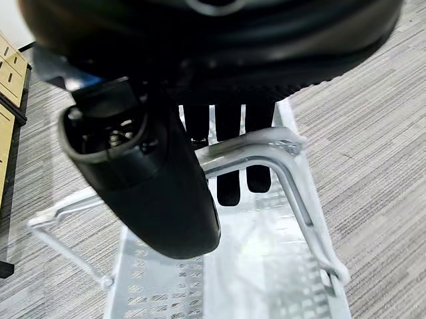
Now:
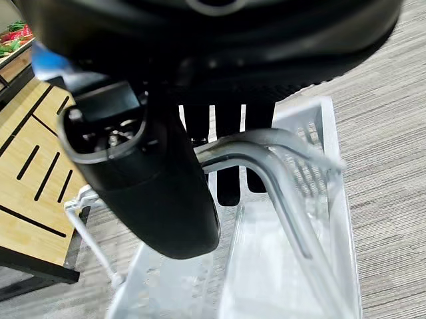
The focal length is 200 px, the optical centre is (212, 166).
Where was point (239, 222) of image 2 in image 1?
hidden
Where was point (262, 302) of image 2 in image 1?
hidden
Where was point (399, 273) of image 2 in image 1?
hidden
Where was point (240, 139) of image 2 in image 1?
moved
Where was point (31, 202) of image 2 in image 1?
out of view
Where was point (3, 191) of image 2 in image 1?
out of view
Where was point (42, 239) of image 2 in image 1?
out of view
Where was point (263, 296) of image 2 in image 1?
hidden
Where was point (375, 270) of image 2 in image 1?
hidden
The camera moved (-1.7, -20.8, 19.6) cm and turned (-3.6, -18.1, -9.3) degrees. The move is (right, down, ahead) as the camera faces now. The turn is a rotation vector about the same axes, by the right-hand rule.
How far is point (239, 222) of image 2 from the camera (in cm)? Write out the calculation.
Match in image 1: hidden, so can't triangulate
Depth by eye ≈ 42.6 cm
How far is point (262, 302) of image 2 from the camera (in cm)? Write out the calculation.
Match in image 1: hidden, so can't triangulate
Depth by eye ≈ 29.4 cm
